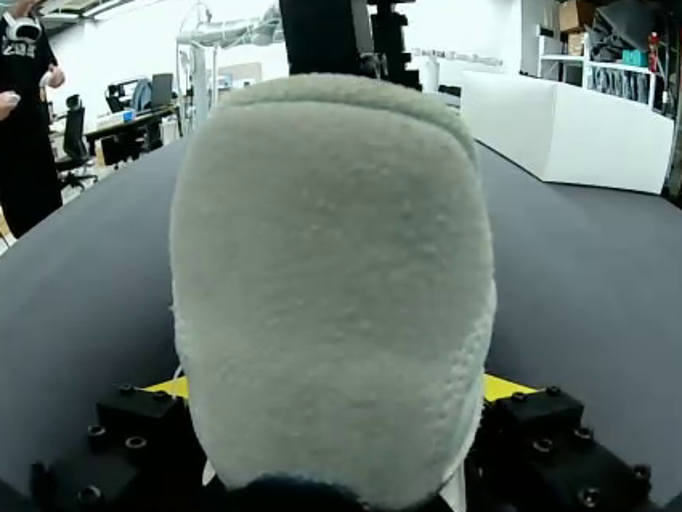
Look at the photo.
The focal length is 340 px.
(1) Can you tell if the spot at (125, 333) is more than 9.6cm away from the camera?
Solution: yes
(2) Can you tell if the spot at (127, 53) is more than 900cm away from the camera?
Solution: no
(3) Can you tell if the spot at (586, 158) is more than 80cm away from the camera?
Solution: no
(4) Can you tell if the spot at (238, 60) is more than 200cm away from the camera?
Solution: yes
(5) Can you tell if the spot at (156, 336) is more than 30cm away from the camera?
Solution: no
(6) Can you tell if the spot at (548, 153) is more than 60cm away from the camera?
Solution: no
